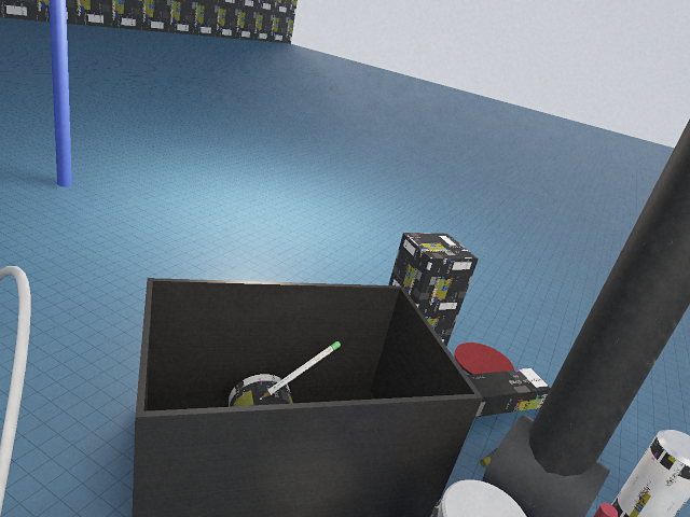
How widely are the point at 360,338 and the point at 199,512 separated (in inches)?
11.22

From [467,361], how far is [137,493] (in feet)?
1.793

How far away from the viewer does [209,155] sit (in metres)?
1.494

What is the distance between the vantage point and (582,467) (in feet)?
1.307

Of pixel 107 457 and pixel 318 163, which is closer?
pixel 107 457

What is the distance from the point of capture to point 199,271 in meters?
0.899

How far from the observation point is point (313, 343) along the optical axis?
2.086 feet

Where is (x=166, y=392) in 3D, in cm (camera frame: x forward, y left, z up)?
(60.9, 21.4, -16.1)

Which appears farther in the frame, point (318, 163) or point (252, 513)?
point (318, 163)

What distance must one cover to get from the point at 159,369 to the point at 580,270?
42.11 inches

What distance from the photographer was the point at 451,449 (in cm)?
49.8

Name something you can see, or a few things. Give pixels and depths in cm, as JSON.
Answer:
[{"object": "coaster", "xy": [481, 359], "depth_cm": 82.9}, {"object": "pencil", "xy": [279, 386], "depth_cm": 55.3}]

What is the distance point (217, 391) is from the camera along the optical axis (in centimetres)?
63.0

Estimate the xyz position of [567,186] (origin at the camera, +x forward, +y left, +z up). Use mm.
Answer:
(2092, -917, 295)

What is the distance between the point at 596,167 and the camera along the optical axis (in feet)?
8.621

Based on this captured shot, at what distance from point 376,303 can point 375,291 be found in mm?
18

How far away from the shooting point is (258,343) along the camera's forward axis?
0.612 meters

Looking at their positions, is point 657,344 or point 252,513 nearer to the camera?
point 657,344
